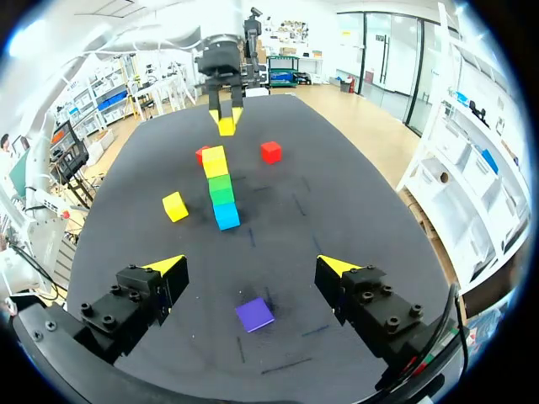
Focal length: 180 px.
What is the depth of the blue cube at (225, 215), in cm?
24.3
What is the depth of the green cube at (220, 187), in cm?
24.7
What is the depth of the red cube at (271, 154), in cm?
36.8
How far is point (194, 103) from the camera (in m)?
3.035
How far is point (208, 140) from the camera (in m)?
0.429
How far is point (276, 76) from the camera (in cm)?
342.9
